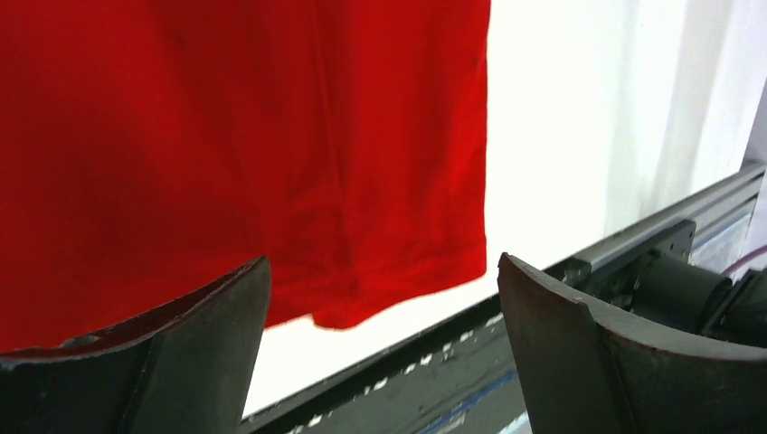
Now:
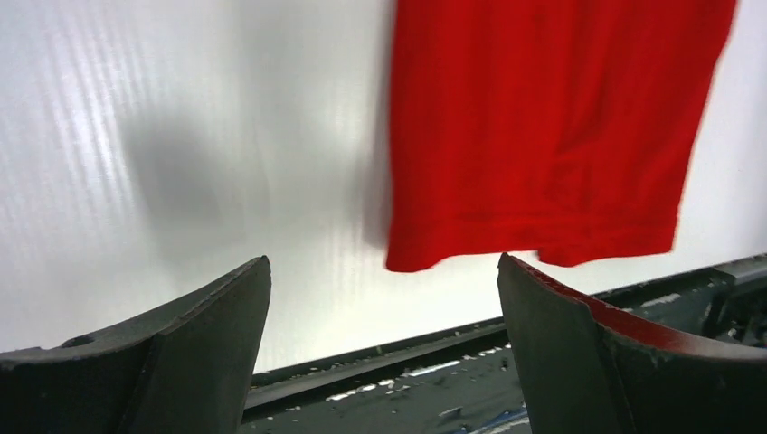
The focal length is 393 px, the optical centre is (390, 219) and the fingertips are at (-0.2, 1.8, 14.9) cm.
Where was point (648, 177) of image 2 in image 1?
[435, 199]
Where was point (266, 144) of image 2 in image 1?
out of view
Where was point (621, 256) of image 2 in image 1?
[425, 294]
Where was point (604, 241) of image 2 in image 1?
[397, 284]
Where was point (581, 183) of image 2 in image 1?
[334, 231]
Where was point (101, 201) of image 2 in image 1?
out of view
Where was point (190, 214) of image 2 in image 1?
out of view
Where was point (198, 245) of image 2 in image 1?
out of view
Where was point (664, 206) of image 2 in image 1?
[465, 227]
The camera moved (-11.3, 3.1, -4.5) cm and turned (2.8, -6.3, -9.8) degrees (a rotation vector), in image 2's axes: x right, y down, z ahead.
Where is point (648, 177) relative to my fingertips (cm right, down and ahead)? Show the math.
Match in image 1: (435, 199)
Lens distortion: small
Without the rotation = (435, 199) rotated by (-2.8, 6.3, 9.8) degrees = (480, 230)
Shift in x = 480 - 648 = -168 px
Pixels from centre = 480 - 390 = 90 px
Depth = (focal length * move right - pixels from centre * move ahead) / shift = (393 * (-11.3) - 90 * (-4.5)) / (-168) = (-4440.9 - (-405)) / (-168) = -4035.9 / (-168) = 24.0 cm
Right of the camera = (x - centre x) * depth / focal length = (648 - 390) * 24.0 / 393 = 15.8 cm
Down from the camera = (y - centre y) * depth / focal length = (177 - 219) * 24.0 / 393 = -2.6 cm
Offset = (right, down, depth) - fingertips = (15.8, -2.6, 24.0) - (-0.2, 1.8, 14.9) = (16.0, -4.4, 9.1) cm
Would the fingertips close on that exact spot? no
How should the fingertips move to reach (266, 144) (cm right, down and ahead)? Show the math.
Match in image 1: out of view, so can't triangulate
Depth: about 15.4 cm
Right of the camera = (x - centre x) * depth / focal length = (266 - 390) * 15.4 / 393 = -4.9 cm
Down from the camera = (y - centre y) * depth / focal length = (144 - 219) * 15.4 / 393 = -2.9 cm
Offset = (right, down, depth) - fingertips = (-4.9, -2.9, 15.4) - (-0.2, 1.8, 14.9) = (-4.7, -4.7, 0.5) cm
Would the fingertips close on that exact spot? no
